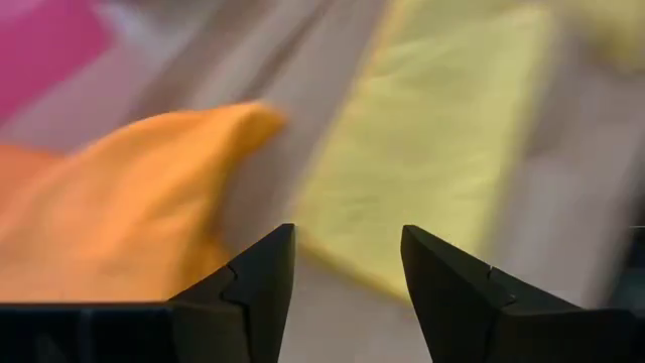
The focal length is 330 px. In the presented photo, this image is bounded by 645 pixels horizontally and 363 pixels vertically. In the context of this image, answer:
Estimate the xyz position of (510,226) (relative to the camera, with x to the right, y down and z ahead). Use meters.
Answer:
(0.159, 0.036, 0.278)

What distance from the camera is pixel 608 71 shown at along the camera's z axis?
316 mm

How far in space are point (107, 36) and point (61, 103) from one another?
0.233 ft

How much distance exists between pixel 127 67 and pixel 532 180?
372 mm

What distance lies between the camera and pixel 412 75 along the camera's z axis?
303 mm

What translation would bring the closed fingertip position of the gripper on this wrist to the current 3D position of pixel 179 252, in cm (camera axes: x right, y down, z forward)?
(-10.9, 2.7, 11.2)

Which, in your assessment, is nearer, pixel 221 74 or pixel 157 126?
pixel 157 126

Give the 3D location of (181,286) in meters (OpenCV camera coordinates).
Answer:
(-0.097, 0.069, 0.220)

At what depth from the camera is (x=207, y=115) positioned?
0.847ft

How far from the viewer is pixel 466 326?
6.8 centimetres

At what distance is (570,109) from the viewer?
0.305 meters

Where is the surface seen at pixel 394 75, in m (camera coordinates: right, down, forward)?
(0.065, -0.101, 0.302)

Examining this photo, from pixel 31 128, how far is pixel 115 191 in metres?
0.106

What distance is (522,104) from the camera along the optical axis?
30.3 centimetres

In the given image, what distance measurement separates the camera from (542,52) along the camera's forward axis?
0.317 meters

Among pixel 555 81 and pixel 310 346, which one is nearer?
pixel 310 346

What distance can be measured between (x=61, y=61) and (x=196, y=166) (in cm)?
16.4

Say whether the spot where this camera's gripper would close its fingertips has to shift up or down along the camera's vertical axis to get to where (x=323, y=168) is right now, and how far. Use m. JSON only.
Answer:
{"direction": "up", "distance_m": 0.032}

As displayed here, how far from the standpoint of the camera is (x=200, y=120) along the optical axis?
25.7 centimetres

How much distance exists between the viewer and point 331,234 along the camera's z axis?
26.9 cm

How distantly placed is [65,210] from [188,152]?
0.321 feet

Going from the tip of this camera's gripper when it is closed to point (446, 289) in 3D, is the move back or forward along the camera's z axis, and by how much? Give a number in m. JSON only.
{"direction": "back", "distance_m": 0.034}

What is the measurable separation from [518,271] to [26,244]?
377 millimetres

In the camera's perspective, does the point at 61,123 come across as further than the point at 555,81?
No

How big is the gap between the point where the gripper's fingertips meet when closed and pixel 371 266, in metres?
0.165
